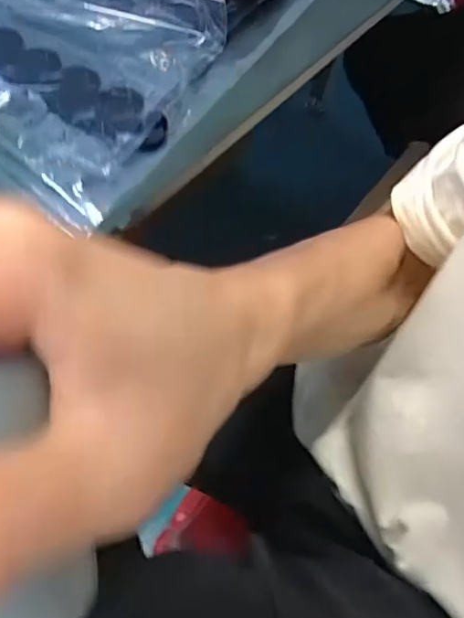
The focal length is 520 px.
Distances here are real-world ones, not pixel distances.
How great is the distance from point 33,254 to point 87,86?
263 millimetres

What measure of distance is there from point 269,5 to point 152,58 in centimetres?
10.4

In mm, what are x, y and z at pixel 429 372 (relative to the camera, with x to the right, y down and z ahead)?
(104, 33, 303)

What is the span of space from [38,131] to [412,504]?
300mm

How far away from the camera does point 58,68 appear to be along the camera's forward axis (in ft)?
1.031

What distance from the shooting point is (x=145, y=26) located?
0.349m

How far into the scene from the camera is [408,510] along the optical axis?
31.1 centimetres

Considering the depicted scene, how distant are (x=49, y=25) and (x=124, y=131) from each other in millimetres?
114

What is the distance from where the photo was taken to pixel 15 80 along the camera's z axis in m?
0.298

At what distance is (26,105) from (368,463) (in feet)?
0.976

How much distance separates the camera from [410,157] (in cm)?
89.7

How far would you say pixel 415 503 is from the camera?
31.0cm

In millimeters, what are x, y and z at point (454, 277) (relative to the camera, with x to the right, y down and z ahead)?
(106, -17, 276)

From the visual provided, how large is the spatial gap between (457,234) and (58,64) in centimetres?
26.0

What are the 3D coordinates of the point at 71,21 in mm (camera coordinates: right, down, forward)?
(-111, -198, 337)

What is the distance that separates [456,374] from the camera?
0.962 ft

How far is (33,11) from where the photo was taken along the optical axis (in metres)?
0.336

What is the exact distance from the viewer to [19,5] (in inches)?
13.14
